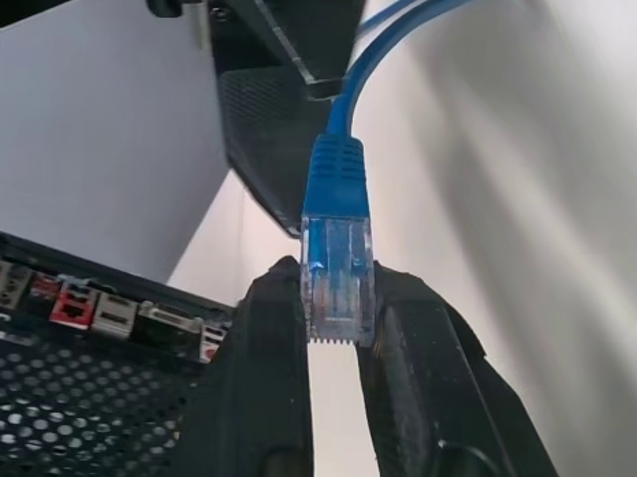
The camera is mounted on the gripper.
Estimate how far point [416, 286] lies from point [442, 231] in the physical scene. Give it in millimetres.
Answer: 133 millimetres
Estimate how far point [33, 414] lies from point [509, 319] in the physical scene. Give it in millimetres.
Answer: 188 millimetres
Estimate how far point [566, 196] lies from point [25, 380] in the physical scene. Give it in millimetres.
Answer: 222 millimetres
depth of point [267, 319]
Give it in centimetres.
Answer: 7 centimetres
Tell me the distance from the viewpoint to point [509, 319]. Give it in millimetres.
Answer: 167 millimetres
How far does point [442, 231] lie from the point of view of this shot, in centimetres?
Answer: 21 centimetres
